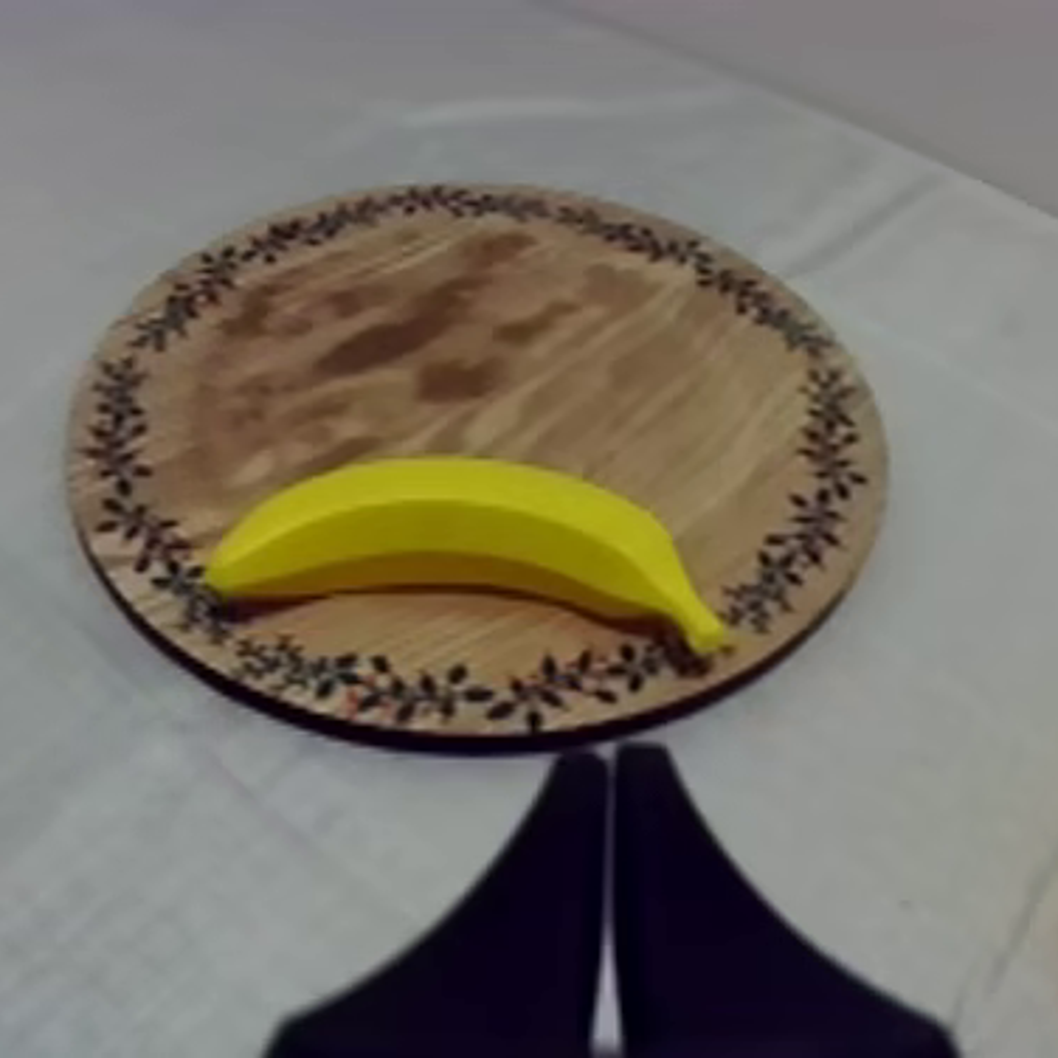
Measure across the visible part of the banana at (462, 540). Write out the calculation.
Actual size ≈ 12.8 cm
Endpoints: (246, 515), (682, 567)
Size in the image = √((682 − 246)² + (567 − 515)²) = 439 px
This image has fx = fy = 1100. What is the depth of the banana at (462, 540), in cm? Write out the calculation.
Depth = focal length × actual size / size in the image = 1100 × 12.8 / 439 = 32.1 cm
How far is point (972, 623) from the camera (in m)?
0.365
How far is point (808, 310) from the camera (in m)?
0.456
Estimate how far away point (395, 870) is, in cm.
27.1
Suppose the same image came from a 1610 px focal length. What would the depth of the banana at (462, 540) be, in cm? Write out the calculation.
Depth = focal length × actual size / size in the image = 1610 × 12.8 / 439 = 46.9 cm
